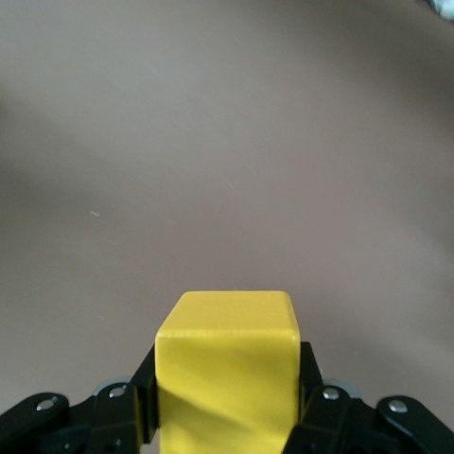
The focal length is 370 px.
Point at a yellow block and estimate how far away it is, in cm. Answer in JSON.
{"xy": [226, 345], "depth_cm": 13.1}
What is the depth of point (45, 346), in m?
0.518
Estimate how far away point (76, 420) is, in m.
0.108
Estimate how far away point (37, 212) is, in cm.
49.8
